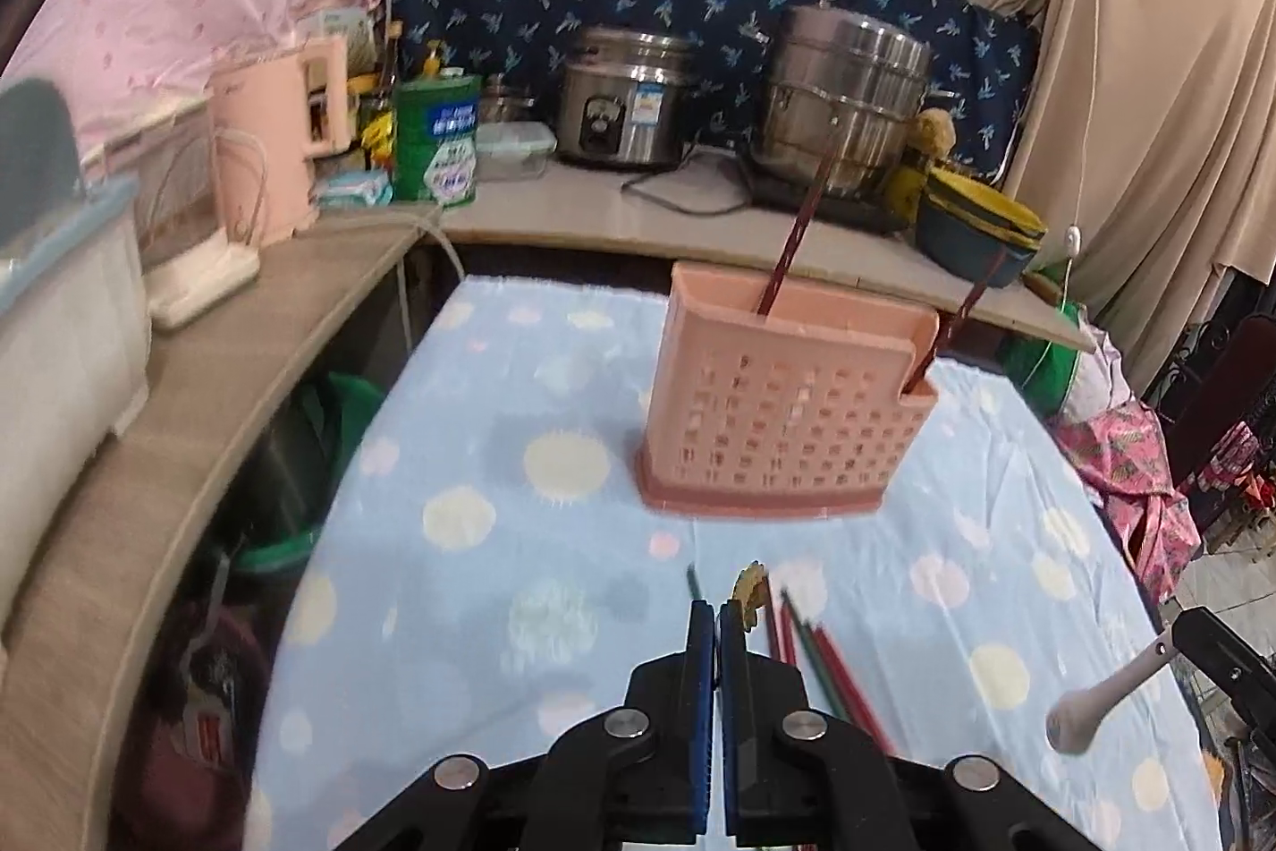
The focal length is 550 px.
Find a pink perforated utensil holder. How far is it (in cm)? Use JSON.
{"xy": [787, 413], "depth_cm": 32.0}
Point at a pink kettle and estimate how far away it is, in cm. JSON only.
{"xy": [280, 211], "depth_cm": 44.3}
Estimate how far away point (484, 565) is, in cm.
30.0
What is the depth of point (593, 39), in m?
0.69
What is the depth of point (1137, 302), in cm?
107.0
